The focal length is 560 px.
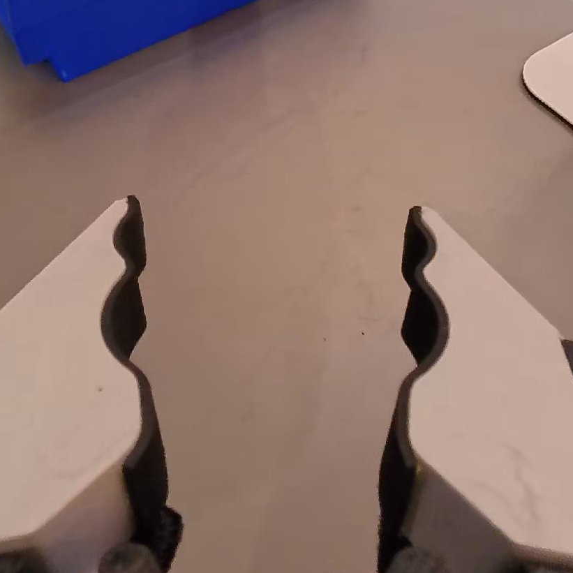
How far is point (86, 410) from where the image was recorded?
0.077 meters

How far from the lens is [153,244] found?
1.042 feet

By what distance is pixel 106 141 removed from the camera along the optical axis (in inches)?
13.94

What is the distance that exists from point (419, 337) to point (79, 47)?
34.5 cm

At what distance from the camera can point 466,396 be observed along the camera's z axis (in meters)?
0.081

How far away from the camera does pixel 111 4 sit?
0.347 meters

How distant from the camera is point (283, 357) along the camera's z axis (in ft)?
0.939

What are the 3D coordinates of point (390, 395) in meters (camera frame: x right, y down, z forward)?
(0.050, 0.052, 0.277)

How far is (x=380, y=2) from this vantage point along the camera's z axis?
0.418m

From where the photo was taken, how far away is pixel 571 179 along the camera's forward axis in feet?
1.109

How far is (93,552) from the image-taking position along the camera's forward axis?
0.068 m

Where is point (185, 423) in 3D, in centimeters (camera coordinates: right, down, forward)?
(-4.9, 6.4, 27.0)

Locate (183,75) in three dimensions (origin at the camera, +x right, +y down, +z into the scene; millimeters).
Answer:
(-72, -148, 383)

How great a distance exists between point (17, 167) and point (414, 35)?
0.287 metres
